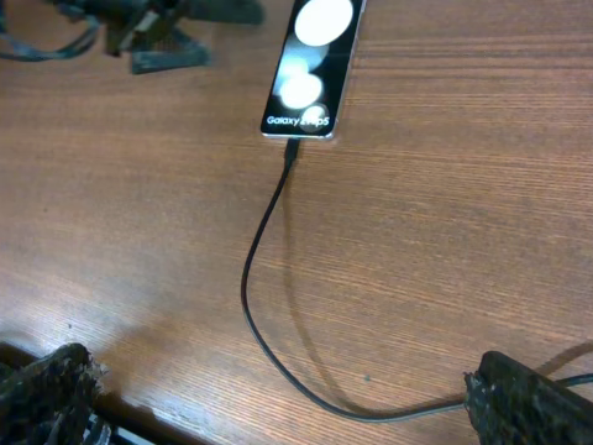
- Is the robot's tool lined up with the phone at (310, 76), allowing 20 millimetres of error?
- No
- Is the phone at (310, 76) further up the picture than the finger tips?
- Yes
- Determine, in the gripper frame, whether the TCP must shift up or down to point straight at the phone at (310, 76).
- Up
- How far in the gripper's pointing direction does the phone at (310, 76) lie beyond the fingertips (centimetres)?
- 31.3 centimetres
